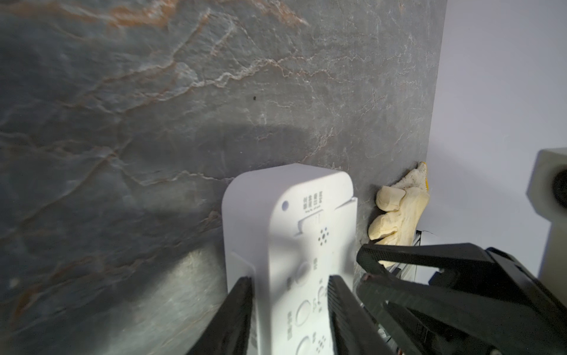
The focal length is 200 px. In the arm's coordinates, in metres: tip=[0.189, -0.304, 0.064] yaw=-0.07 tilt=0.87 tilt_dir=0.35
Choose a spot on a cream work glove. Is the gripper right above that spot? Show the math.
Cream work glove: at (399, 206)
Going straight down, the gripper lands at: (285, 288)
Offset right in the picture ≈ 0.295 m
Offset up in the picture ≈ -0.034 m (as if seen from straight overhead; perspective puts the point's pixel above the landing spot)
Picture right, in the arm's axes = (cos(yaw), sin(yaw)) = (cos(-0.07), sin(-0.07)) = (0.998, -0.070)
Picture up, in the arm's axes = (-sin(yaw), cos(yaw)) = (0.070, 0.998)
Move = offset right · picture right + offset up · picture up = 0.295 · (0.998, -0.070) + (-0.034) · (0.070, 0.998) = (0.292, -0.055) m
Goal = tip + move = (0.189, -0.304) + (0.292, -0.055) = (0.481, -0.359) m
Distance to move = √(0.292² + (-0.055)²) = 0.297 m
Lined up (within 0.02 m)? 0.297 ≥ 0.02, so no
